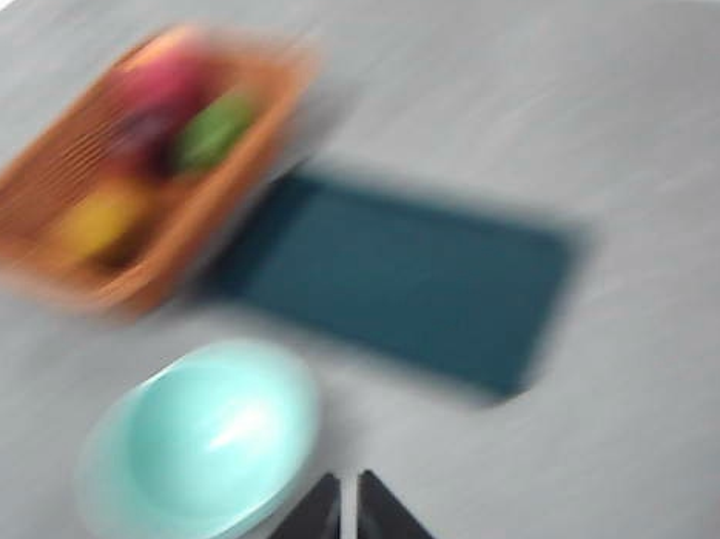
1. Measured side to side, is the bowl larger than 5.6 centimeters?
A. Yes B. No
A.
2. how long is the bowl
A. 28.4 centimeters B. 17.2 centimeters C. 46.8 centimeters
B.
